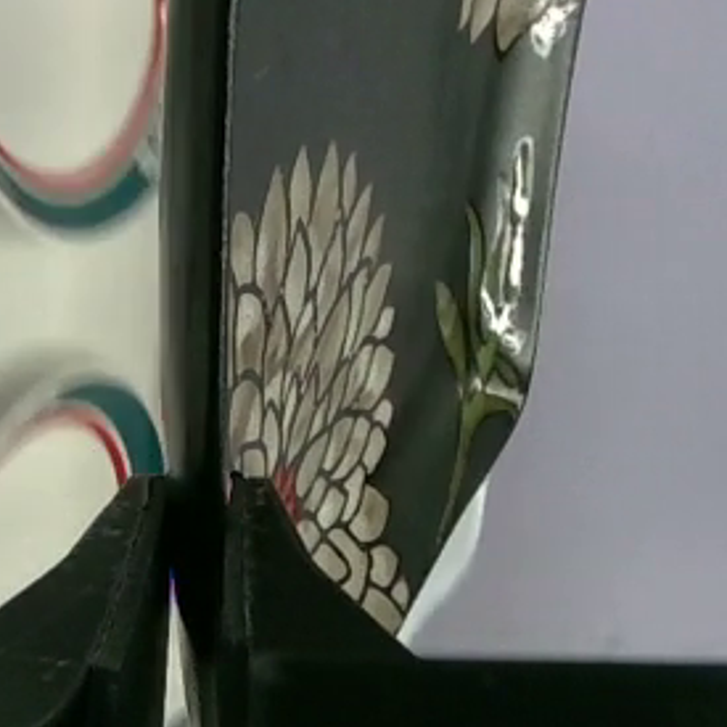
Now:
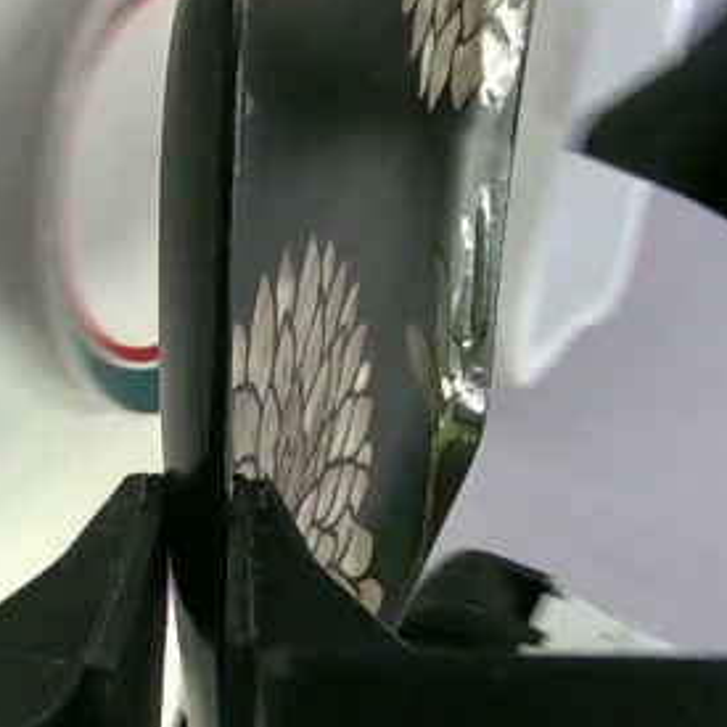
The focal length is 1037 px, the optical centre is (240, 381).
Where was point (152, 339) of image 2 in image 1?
hidden
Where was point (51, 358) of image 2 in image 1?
out of view
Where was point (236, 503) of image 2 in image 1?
on the gripper
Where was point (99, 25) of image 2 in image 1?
out of view
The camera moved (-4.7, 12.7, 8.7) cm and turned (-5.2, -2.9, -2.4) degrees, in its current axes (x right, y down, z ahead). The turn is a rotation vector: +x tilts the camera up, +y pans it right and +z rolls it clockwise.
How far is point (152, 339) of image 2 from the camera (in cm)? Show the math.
In image 1: hidden, so can't triangulate
Estimated depth ≈ 45.5 cm
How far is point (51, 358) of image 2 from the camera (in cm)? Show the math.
In image 1: out of view, so can't triangulate
Estimated depth ≈ 39.5 cm
